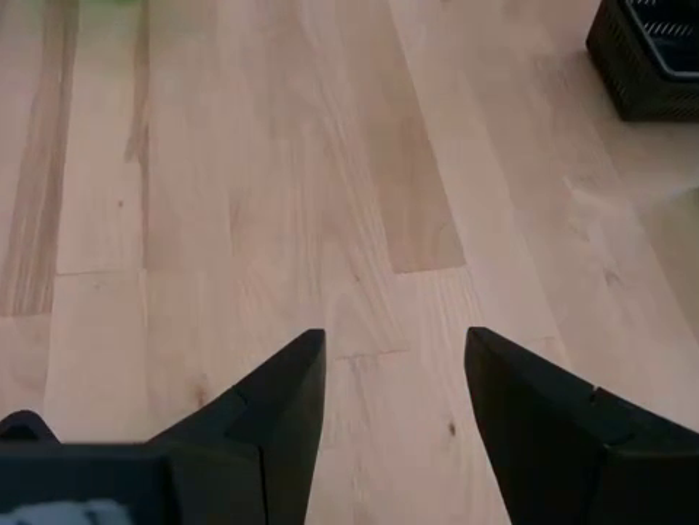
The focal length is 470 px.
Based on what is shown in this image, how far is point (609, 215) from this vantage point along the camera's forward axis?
1.071 ft

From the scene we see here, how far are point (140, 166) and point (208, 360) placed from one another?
12.9 centimetres

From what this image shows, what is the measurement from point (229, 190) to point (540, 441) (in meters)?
0.249

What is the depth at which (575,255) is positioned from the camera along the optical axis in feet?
1.007

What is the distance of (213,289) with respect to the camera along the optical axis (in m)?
0.259

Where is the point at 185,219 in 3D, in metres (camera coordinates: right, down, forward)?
(-0.095, -0.025, 0.274)

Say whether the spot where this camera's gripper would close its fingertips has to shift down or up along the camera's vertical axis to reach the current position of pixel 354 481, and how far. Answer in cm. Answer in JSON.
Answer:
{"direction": "down", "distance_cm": 8.6}

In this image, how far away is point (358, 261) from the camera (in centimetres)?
28.0

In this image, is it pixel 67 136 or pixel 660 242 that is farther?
pixel 660 242

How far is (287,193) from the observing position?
11.55 inches

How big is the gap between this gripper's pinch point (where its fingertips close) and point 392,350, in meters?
0.154

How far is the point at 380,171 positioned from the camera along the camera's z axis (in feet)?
1.025

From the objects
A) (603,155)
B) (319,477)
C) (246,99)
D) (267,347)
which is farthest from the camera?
(603,155)

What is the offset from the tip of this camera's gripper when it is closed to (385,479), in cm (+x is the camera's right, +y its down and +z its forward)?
(0.7, 8.6, 12.1)

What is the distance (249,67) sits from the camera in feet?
1.098

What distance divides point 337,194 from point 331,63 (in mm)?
115

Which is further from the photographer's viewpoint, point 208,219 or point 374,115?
point 374,115

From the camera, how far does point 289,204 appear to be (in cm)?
29.0

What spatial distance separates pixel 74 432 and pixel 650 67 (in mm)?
410

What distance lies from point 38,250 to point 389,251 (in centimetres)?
19.5

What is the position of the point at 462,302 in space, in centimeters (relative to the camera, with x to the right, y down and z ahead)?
(6.7, 2.4, 27.9)

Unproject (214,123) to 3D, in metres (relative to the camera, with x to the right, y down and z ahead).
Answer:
(-0.088, -0.091, 0.308)

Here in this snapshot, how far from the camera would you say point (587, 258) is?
0.307 meters

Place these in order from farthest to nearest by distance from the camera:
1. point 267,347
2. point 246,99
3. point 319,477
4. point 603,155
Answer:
point 603,155, point 246,99, point 267,347, point 319,477

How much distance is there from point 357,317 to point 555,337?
0.119 metres

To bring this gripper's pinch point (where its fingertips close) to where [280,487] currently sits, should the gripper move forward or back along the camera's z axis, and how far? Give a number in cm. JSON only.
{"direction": "back", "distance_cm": 4.3}

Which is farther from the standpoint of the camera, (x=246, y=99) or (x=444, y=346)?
(x=246, y=99)
